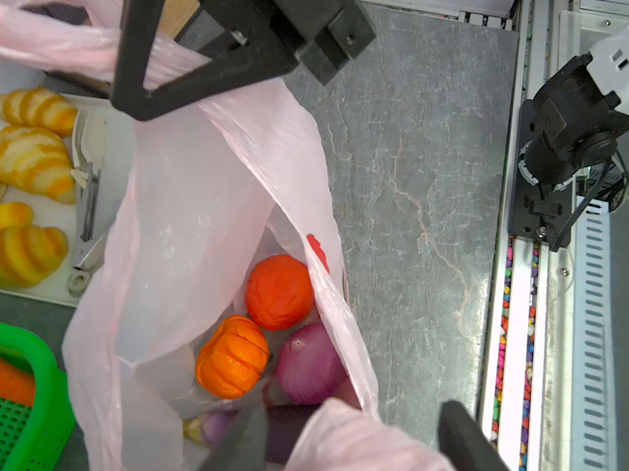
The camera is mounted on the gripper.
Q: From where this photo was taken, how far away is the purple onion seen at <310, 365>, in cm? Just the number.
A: 33.4
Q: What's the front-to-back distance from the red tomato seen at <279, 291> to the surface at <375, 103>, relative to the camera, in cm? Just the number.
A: 13.0
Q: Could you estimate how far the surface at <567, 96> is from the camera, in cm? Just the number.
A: 30.7
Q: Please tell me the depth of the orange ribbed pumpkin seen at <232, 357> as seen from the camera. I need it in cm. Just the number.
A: 35.3
